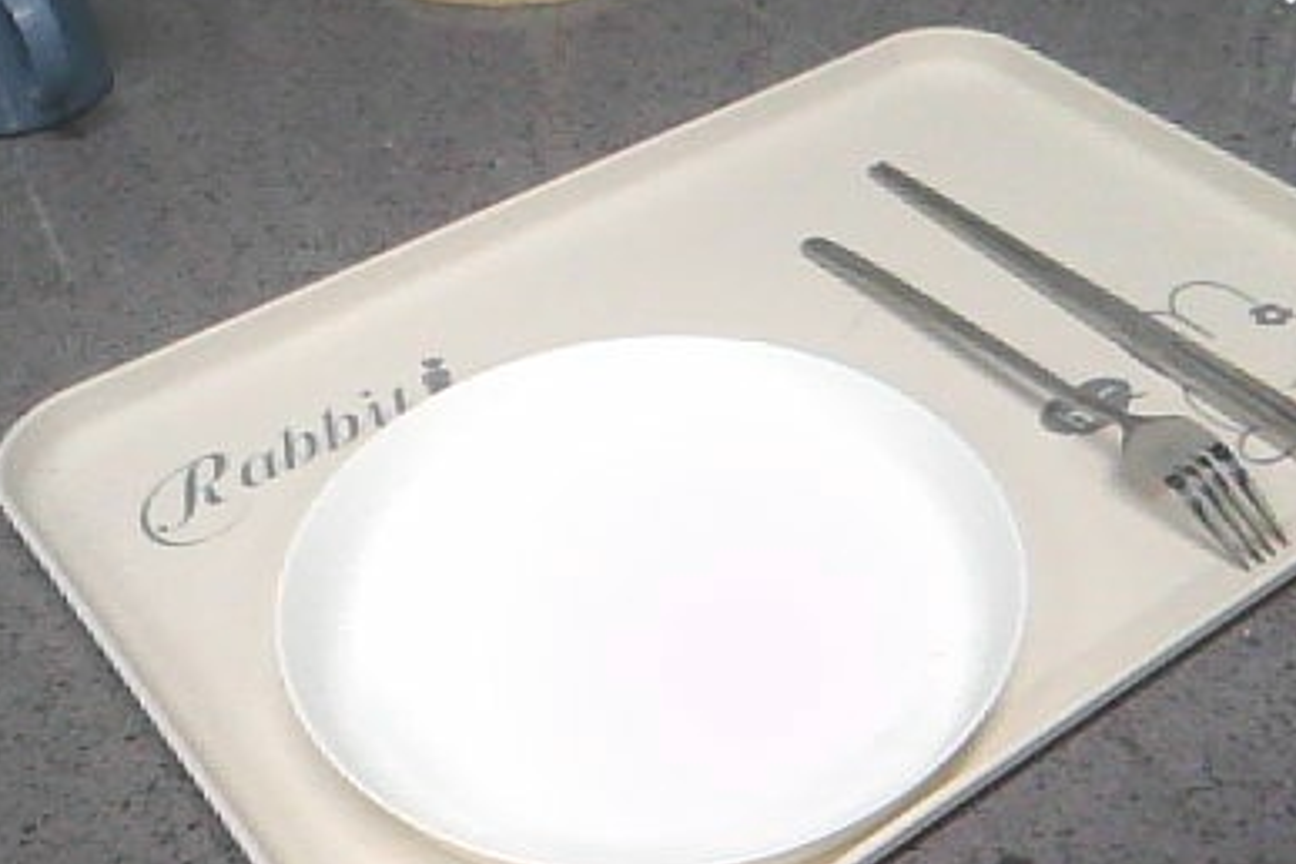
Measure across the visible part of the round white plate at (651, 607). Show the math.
Physical span ≈ 18.0 cm
Opposite edges: (279, 612), (1023, 612)
Span in pixels = 1023 - 279 = 744 px
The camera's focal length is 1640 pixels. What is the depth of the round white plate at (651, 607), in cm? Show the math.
Depth = focal length × physical span / span in pixels = 1640 × 18.0 / 744 = 39.7 cm
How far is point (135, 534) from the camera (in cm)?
44.5
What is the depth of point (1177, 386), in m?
0.467
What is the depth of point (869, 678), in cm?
39.3
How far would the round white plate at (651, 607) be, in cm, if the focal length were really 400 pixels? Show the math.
Depth = focal length × physical span / span in pixels = 400 × 18.0 / 744 = 9.7 cm
